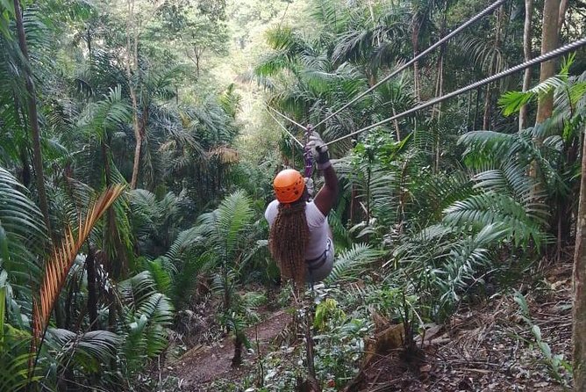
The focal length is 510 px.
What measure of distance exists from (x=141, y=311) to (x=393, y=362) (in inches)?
123

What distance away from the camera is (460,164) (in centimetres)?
774

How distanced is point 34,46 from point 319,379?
3795 millimetres

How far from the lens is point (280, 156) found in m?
14.8

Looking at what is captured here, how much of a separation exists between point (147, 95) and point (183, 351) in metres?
6.89

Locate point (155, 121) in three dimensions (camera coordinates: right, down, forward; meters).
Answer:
(-3.57, -1.93, 13.20)

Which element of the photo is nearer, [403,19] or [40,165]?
[40,165]

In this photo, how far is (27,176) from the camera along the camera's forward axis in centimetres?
446

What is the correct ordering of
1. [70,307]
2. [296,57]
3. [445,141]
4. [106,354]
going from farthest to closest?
[296,57] > [445,141] > [70,307] > [106,354]

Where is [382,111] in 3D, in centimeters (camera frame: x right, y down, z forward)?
(177, -167, 999)

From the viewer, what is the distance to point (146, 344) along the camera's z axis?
206 inches

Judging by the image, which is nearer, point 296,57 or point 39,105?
point 39,105

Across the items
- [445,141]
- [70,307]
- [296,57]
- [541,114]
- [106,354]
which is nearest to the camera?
[106,354]

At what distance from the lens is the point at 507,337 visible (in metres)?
3.87

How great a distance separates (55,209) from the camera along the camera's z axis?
449 cm

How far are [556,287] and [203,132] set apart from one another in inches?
440

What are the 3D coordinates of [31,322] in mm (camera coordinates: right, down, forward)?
(-1676, 806, 3250)

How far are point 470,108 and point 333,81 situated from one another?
297 centimetres

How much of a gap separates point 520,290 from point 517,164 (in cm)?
127

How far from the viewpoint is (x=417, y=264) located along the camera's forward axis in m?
4.58

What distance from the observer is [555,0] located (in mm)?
5172

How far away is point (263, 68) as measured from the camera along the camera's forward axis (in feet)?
39.2
